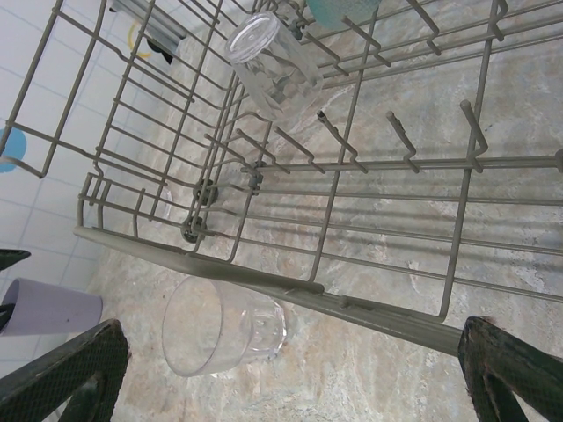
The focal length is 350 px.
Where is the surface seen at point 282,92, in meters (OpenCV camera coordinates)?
(-0.002, -0.117, 0.337)

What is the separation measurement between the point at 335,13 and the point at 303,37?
0.329ft

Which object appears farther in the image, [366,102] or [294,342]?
[366,102]

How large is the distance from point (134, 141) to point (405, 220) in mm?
660

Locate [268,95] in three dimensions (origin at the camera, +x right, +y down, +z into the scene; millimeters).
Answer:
(-16, -114, 337)

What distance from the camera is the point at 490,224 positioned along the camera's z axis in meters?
0.248

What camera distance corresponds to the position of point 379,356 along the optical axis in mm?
269

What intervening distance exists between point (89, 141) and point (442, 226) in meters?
0.692

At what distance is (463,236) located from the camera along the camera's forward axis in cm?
25.8

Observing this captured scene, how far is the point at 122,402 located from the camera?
470mm

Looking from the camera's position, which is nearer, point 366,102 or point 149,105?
point 366,102

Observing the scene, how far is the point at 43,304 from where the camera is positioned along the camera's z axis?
0.523 meters

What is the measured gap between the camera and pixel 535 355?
0.069 metres

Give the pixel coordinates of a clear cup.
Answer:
[221,325]

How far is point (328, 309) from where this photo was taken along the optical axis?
0.435ft

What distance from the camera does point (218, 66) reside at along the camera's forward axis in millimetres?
594

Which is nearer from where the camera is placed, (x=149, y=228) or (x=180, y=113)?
(x=149, y=228)

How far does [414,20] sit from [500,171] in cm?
19.3
